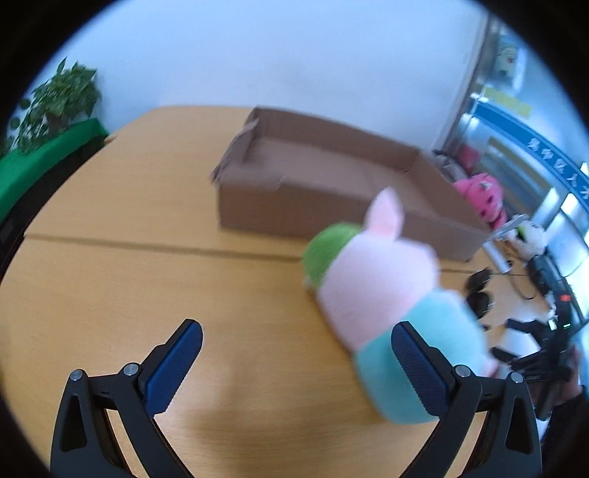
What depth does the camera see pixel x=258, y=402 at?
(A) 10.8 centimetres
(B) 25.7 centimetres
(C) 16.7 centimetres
(C) 16.7 centimetres
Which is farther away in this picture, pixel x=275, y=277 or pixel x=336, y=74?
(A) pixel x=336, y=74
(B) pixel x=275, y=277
(A) pixel x=336, y=74
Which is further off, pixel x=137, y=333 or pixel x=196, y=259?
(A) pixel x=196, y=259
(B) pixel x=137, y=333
(A) pixel x=196, y=259
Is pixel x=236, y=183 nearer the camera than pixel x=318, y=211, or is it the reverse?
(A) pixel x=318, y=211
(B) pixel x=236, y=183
(B) pixel x=236, y=183
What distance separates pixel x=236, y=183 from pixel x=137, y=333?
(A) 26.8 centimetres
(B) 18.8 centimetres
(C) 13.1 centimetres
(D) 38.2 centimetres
(B) 18.8 centimetres
